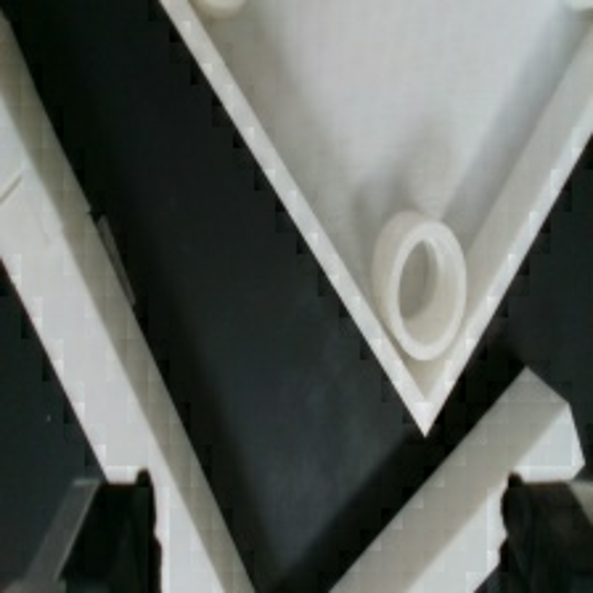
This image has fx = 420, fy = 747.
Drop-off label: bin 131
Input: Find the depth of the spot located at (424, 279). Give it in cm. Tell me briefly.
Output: Looks like 19.8 centimeters.
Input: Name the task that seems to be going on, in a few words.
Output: picking up a white ring
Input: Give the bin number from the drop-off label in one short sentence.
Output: The drop-off label says bin 131.
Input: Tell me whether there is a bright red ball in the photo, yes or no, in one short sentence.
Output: No, there is no bright red ball in the photo.
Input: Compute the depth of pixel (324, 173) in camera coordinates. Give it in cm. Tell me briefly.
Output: 18.7 centimeters from the camera.
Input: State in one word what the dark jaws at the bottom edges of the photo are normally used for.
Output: Gripping
